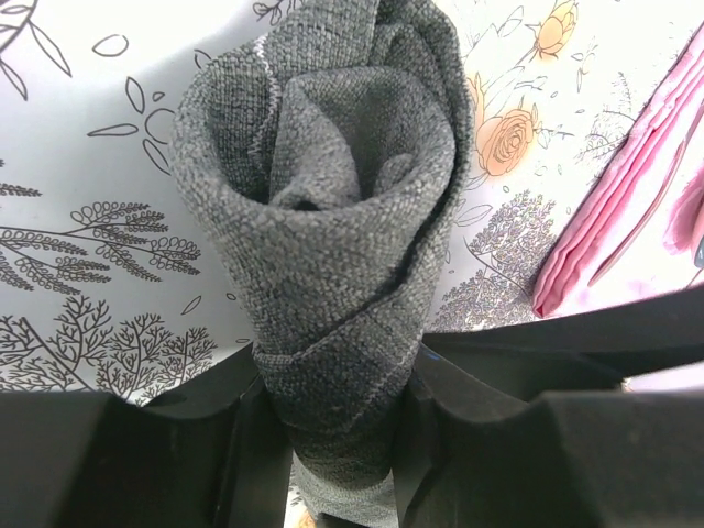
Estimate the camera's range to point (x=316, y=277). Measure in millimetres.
Somewhere near 75 millimeters.
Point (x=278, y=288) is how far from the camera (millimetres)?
I'd say 77 millimeters.
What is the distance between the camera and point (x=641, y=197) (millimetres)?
Somewhere near 242 millimeters.
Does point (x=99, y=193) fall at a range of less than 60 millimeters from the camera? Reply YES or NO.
NO
